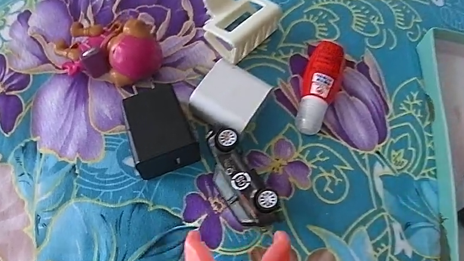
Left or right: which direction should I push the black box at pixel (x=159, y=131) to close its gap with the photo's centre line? right
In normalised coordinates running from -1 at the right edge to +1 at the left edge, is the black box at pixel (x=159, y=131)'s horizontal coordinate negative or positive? positive
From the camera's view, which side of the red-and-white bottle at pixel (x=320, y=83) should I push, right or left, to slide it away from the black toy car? left
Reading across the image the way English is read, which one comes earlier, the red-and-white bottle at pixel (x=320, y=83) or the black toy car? the black toy car
